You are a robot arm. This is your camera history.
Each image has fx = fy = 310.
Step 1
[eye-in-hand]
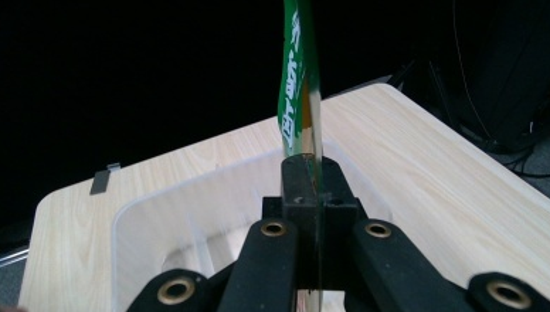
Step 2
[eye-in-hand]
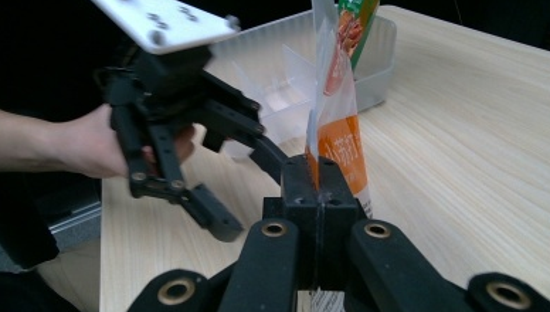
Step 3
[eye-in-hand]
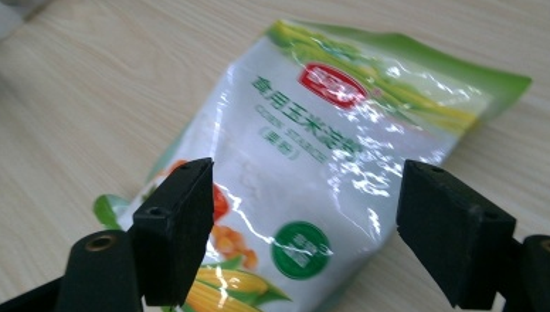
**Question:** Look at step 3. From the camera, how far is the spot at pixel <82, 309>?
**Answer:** The camera sees the spot at pixel <82, 309> at a depth of 48mm.

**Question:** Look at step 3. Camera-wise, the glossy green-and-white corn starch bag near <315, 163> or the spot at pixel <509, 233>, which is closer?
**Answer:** Looking at the glossy green-and-white corn starch bag near <315, 163> and the spot at pixel <509, 233>, what sits nearer the lens is the spot at pixel <509, 233>.

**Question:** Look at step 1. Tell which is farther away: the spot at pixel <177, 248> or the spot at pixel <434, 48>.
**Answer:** Of the spot at pixel <177, 248> and the spot at pixel <434, 48>, the camera is farther from the spot at pixel <434, 48>.

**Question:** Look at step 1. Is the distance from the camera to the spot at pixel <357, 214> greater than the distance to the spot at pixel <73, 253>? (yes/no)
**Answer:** no

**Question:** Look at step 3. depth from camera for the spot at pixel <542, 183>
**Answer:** In camera coordinates, the spot at pixel <542, 183> has a depth of 163mm.

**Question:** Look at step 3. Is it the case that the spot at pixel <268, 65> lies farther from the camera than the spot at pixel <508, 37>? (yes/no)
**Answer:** no

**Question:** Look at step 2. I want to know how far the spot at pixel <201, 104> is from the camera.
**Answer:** The camera is separated from the spot at pixel <201, 104> by 225mm.

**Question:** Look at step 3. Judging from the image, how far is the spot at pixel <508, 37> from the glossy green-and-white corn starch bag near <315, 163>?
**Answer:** Measured point to point, the spot at pixel <508, 37> and the glossy green-and-white corn starch bag near <315, 163> are 167mm apart.

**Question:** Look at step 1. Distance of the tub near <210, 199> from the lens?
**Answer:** The distance from the camera to the tub near <210, 199> is 341mm.

